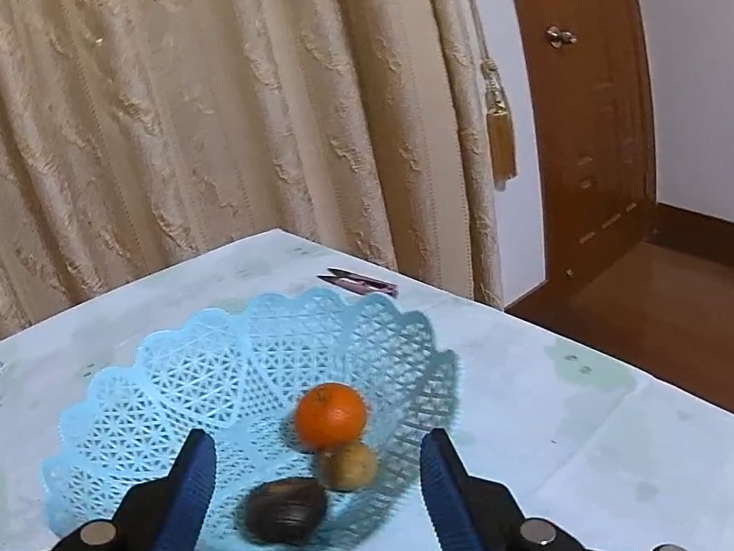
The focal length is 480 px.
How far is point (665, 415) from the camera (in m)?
0.21
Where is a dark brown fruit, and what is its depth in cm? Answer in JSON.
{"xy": [286, 511], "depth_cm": 19.4}
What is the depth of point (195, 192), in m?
0.81
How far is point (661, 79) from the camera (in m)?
1.52
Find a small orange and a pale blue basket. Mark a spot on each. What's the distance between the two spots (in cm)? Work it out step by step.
Small orange: pixel (329, 416), depth ≈ 23.8 cm
Pale blue basket: pixel (230, 374), depth ≈ 31.3 cm
Difference across the image ≈ 6.4 cm
Depth difference = 31.3 - 23.8 = 7.5 cm
Distance = sqrt(difference across the image^2 + depth difference^2) = sqrt(6.4^2 + 7.5^2) = 9.9 cm
